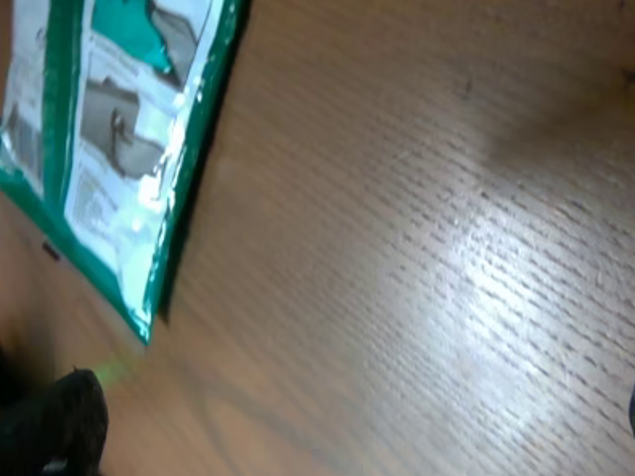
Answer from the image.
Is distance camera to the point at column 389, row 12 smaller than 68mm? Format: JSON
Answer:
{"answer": false}
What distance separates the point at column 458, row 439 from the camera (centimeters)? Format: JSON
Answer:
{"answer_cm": 16.2}
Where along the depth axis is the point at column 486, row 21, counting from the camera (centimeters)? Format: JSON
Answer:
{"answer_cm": 12.1}
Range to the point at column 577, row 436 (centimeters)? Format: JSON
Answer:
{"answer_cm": 13.6}
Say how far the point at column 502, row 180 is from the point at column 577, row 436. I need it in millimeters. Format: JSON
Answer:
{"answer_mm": 72}
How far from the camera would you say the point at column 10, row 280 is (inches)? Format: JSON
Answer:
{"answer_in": 14.7}
